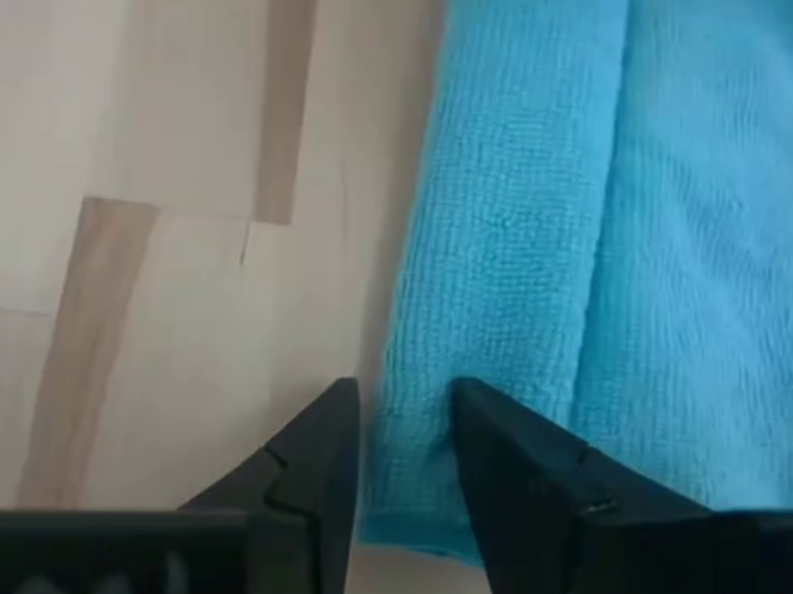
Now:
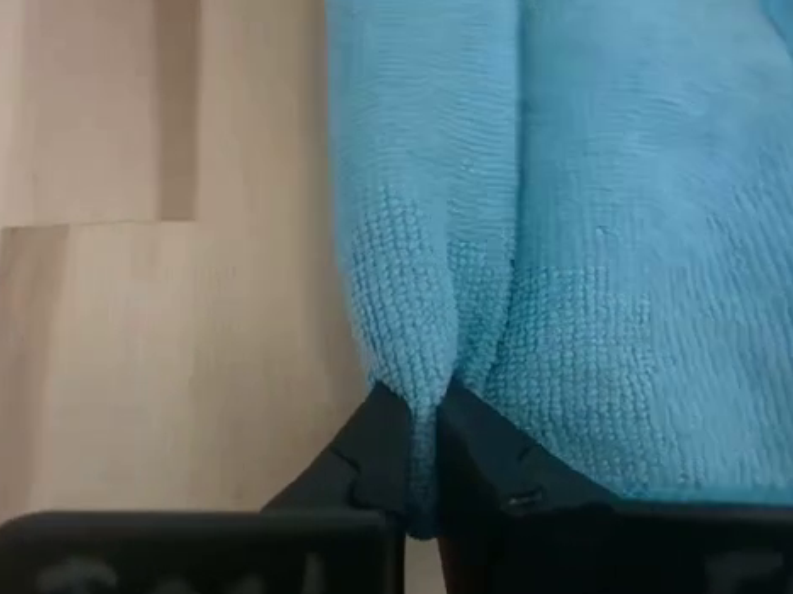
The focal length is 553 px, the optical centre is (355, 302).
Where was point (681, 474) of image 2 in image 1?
hidden
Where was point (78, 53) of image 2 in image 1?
[187, 36]
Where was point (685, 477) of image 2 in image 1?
hidden
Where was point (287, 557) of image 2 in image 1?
on the gripper
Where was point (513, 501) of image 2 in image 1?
on the gripper
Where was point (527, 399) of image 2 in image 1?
hidden
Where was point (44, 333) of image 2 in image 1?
[121, 314]
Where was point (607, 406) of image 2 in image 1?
hidden
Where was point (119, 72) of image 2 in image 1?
[227, 63]
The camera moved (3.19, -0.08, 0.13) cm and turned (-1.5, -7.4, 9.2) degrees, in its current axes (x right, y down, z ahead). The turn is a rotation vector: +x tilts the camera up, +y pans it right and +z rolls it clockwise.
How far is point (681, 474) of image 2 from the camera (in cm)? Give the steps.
In image 1: hidden, so can't triangulate
Depth by eye ≈ 10.3 cm
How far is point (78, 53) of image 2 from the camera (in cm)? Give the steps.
In image 1: (187, 36)
Lens distortion: small
Corrected for the turn = (187, 36) rotated by (1.5, 7.4, -9.2) degrees = (221, 52)
Shift in x = 221 − 78 = 143 px
Pixels from centre = 221 − 355 = -134 px
Depth = (focal length × move right − pixels from centre × move ahead) / shift = (553 × 3.19 − (-134) × 0.13) / 143 = (1764.07 − (-17.42)) / 143 = 1781.49 / 143 = 12.5 cm
